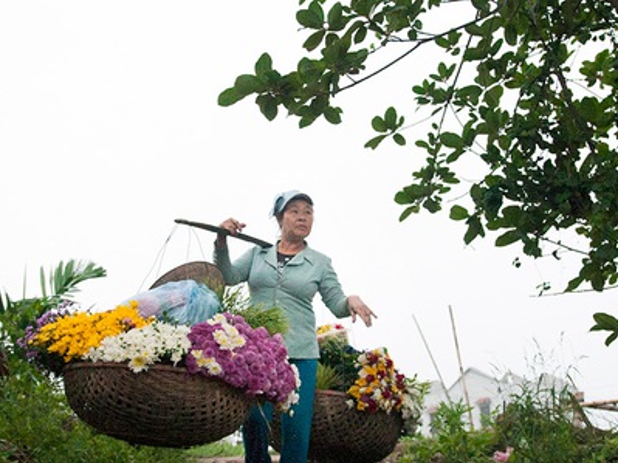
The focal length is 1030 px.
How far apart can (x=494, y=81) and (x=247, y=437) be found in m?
2.54

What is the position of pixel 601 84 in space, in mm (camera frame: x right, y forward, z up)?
(1615, 5781, 812)

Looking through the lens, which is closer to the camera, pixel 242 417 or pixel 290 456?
pixel 242 417

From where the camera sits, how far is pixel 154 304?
5185 millimetres

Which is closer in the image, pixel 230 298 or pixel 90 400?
pixel 90 400

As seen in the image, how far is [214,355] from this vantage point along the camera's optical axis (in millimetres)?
4655

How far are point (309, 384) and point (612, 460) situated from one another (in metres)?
1.69

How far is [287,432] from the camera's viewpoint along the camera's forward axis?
19.5ft

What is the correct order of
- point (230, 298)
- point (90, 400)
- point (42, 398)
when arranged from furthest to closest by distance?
point (42, 398)
point (230, 298)
point (90, 400)

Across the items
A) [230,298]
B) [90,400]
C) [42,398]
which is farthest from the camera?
[42,398]

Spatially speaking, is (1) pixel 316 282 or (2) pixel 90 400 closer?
(2) pixel 90 400

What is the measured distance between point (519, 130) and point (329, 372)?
2.31 m

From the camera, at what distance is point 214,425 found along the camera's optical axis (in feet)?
15.3

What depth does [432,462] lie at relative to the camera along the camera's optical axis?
21.5 ft

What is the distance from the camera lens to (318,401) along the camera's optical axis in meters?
6.24

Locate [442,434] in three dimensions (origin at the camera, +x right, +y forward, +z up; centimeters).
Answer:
(83, 643, -126)

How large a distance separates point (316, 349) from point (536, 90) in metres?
1.99

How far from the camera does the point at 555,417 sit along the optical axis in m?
6.06

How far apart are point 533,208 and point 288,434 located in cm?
209

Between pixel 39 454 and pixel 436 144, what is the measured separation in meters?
2.66

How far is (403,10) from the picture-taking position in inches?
159

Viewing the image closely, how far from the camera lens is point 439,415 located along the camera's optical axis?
6741 millimetres

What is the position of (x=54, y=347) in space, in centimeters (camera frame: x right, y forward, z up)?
(-121, 484, -55)
